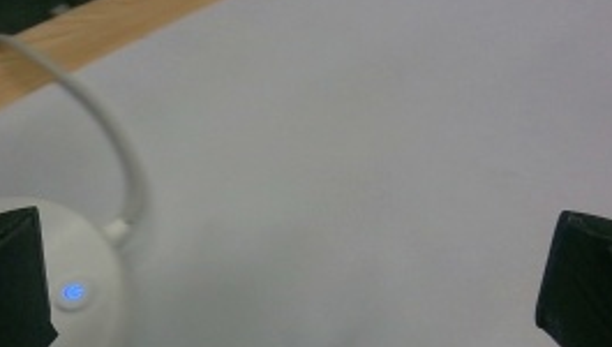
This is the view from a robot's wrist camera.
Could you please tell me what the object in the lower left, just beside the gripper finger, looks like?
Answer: It is a rounded white device with a glowing blue button and a pale cord or stem attached.
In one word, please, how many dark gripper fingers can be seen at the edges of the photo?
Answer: Two
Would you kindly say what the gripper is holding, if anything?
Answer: Nothing, it is empty.
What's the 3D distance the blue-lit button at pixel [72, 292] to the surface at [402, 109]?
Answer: 224 millimetres.
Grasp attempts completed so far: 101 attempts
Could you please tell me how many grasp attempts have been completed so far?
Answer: So far, 101 grasp attempts have been completed.
